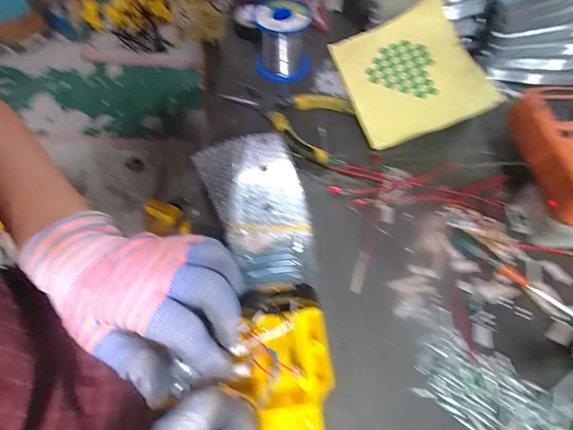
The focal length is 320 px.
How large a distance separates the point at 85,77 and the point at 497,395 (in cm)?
214.0

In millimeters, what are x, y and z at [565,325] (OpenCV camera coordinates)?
(217, 86, 250)

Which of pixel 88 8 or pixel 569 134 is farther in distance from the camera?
pixel 88 8

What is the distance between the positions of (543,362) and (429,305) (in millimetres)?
86

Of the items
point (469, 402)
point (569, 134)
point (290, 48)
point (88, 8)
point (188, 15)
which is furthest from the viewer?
point (88, 8)

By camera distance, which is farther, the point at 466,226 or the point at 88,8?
the point at 88,8

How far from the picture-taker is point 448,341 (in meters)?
0.242

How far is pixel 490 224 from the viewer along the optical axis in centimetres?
28.8

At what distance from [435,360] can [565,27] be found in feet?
1.219

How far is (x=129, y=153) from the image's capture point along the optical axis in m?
1.384

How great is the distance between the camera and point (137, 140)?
1.411 metres

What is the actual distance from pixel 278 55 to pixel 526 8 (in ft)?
0.865

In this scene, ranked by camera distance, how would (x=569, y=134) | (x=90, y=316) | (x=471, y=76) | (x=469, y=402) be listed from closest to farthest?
(x=90, y=316)
(x=469, y=402)
(x=569, y=134)
(x=471, y=76)

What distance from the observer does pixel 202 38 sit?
1.142 metres

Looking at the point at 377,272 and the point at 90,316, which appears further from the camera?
the point at 377,272

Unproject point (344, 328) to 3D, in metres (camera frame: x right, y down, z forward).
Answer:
(0.046, 0.090, 0.255)

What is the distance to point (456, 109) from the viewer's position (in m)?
0.323

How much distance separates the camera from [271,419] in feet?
0.663

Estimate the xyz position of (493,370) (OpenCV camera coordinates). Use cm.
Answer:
(15.0, 11.2, 23.3)

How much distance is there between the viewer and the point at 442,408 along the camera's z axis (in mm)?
224

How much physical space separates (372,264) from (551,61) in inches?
13.30

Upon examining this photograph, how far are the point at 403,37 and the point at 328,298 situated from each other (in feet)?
1.058

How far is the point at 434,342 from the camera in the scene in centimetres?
24.2
